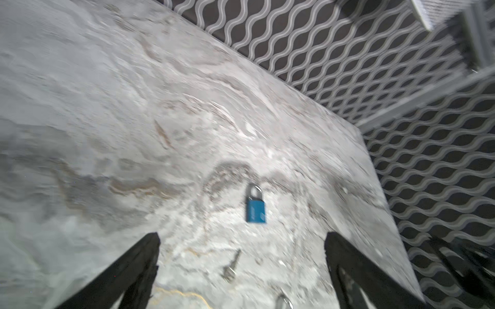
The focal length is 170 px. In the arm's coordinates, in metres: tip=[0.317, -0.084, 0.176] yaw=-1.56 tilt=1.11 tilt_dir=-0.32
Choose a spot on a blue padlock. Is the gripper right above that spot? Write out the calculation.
Blue padlock: pixel (255, 207)
Going straight down, the gripper lands at: (166, 252)
Error right in the image ~ 0.128 m
Error up in the image ~ 0.063 m
Image right, in the arm's axes = (cos(yaw), sin(yaw)) = (cos(-1.56), sin(-1.56)) = (0.011, -1.000)
Image up, in the arm's axes = (-sin(yaw), cos(yaw)) = (1.000, 0.011)
Move = error right * image right + error up * image up = 0.128 * (0.011, -1.000) + 0.063 * (1.000, 0.011) = (0.064, -0.127) m
New position = tip + move = (0.317, -0.084) + (0.064, -0.127) = (0.381, -0.211) m
Length of the move = sqrt(0.064**2 + (-0.127)**2) = 0.142 m
Lined up (within 0.02 m)? 0.142 >= 0.02, so no
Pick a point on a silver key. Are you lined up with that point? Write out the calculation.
Silver key: pixel (229, 269)
Going straight down, the gripper lands at: (166, 252)
Error right in the image ~ 0.090 m
Error up in the image ~ -0.019 m
Image right, in the arm's axes = (cos(yaw), sin(yaw)) = (cos(-1.56), sin(-1.56)) = (0.011, -1.000)
Image up, in the arm's axes = (-sin(yaw), cos(yaw)) = (1.000, 0.011)
Move = error right * image right + error up * image up = 0.090 * (0.011, -1.000) + (-0.019) * (1.000, 0.011) = (-0.018, -0.090) m
New position = tip + move = (0.317, -0.084) + (-0.018, -0.090) = (0.299, -0.174) m
Length of the move = sqrt((-0.018)**2 + (-0.090)**2) = 0.092 m
Lined up (within 0.02 m)? 0.092 >= 0.02, so no
